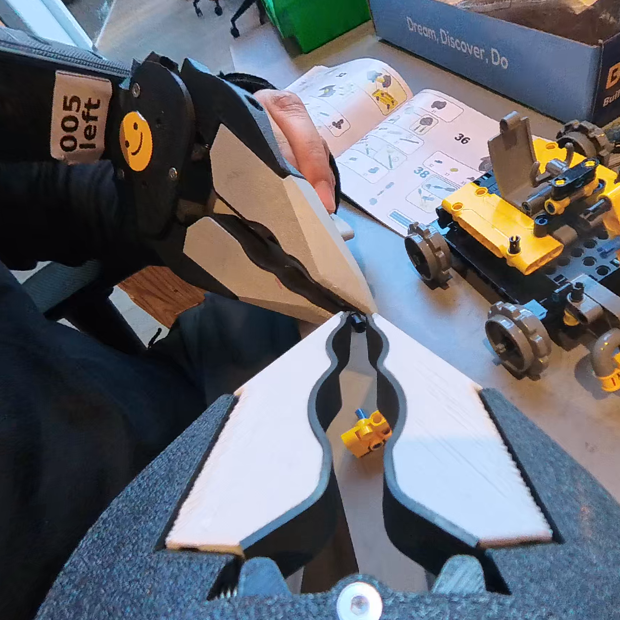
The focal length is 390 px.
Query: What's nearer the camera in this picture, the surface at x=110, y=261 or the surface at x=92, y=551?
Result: surface at x=92, y=551
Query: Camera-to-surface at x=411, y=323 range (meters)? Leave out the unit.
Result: 0.235
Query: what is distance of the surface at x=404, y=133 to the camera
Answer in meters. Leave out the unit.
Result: 0.340
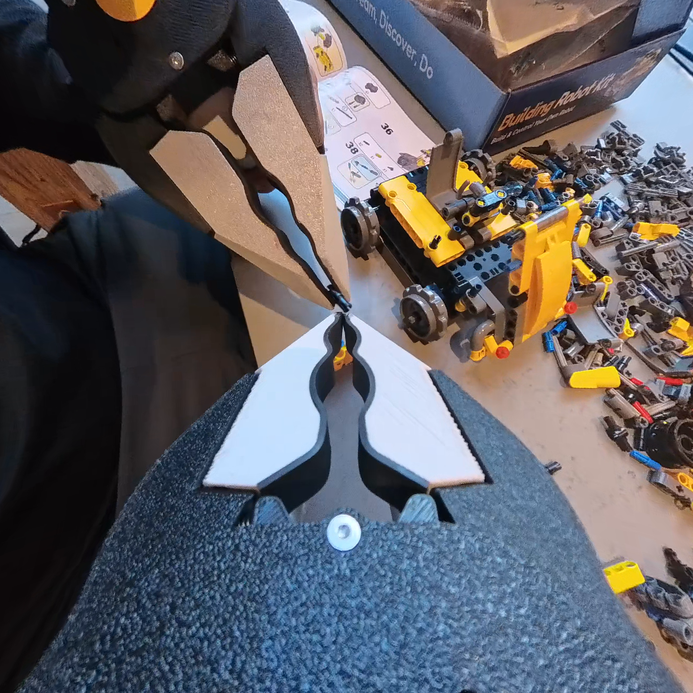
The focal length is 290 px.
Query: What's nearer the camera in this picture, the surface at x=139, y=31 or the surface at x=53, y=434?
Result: surface at x=139, y=31
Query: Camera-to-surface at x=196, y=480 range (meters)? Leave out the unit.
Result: 0.064
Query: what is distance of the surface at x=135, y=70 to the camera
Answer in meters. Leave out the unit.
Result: 0.113
